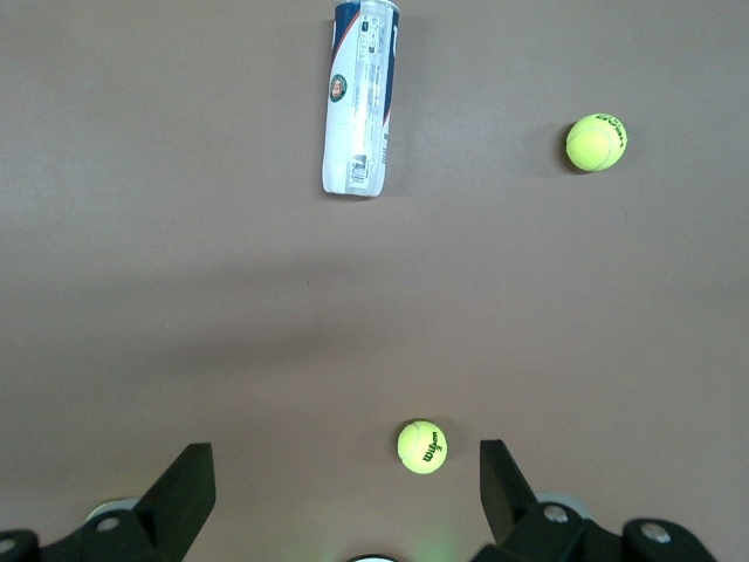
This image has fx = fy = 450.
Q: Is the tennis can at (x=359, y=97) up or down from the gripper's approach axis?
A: up
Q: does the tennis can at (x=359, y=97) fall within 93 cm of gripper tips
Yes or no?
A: yes
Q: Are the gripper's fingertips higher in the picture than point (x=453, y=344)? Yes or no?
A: no
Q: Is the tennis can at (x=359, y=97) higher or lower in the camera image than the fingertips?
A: higher
